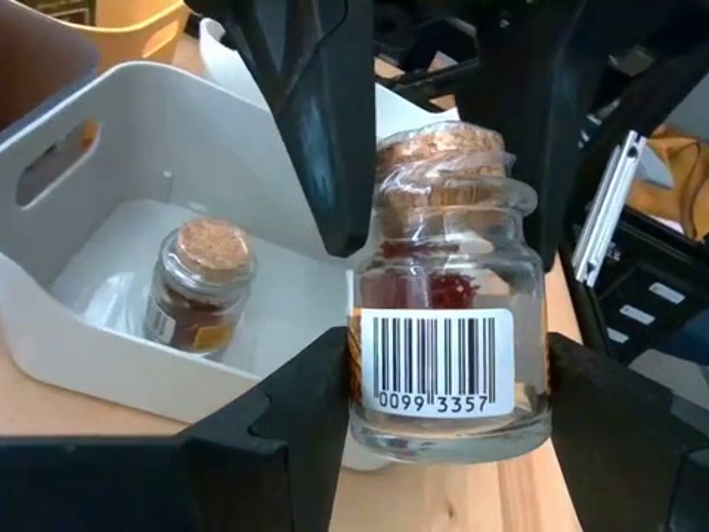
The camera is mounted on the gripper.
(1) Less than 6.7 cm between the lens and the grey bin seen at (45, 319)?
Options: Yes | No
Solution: No
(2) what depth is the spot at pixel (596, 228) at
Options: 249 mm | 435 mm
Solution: 435 mm
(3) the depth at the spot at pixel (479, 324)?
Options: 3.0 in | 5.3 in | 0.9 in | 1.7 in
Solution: 3.0 in
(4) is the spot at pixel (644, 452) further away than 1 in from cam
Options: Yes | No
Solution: Yes
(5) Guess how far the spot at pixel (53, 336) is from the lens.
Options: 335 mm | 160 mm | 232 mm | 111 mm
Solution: 160 mm
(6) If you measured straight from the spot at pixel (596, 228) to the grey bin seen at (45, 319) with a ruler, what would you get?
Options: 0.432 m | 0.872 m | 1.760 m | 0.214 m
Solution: 0.432 m
